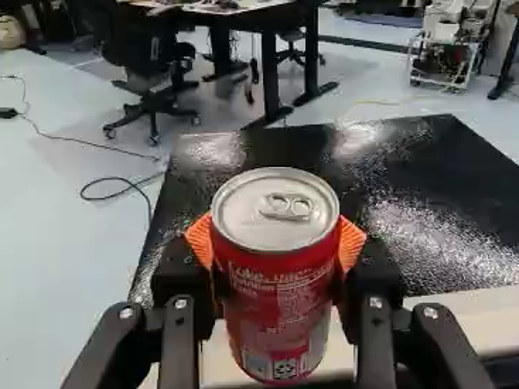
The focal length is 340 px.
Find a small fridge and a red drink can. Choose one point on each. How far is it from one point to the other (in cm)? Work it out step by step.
Small fridge: pixel (420, 202), depth ≈ 39.0 cm
Red drink can: pixel (277, 302), depth ≈ 14.2 cm
Offset in the image plane ≈ 16.8 cm
Depth offset = 39.0 - 14.2 = 24.8 cm
Distance = √(offset in the image plane² + depth offset²) = √(16.8² + 24.8²) = 30.0 cm
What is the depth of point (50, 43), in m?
4.67
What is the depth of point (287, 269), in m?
0.13
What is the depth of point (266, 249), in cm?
12.8
